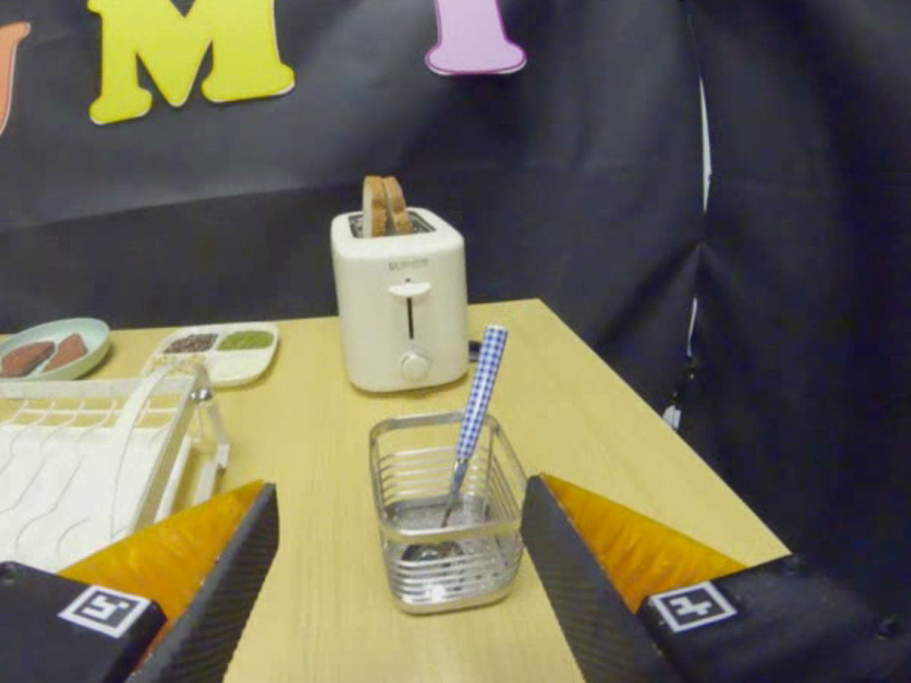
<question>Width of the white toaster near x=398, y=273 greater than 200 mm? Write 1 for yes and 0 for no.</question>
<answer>0</answer>
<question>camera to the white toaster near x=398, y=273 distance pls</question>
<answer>About 16.4 in.</answer>
